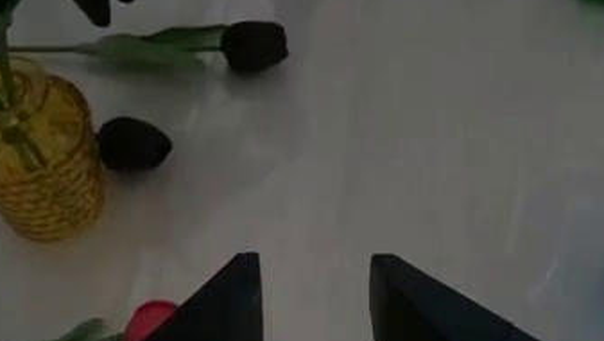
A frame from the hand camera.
> What's the depth to the point at x=210, y=74, in inches?
16.3 in, roughly.
> How far back from the lens is the point at x=543, y=316, in inches?
About 13.0 in.
> As seen in the photo, which lies farther from the camera: the point at x=275, y=176 or the point at x=491, y=78?
My answer is the point at x=491, y=78.
> Depth estimate for the point at x=524, y=255, please. In inches, please.
13.8 in, roughly.
> How far into the scene is the point at x=563, y=295, counting from the camera, in inches?
Close to 13.3 in.
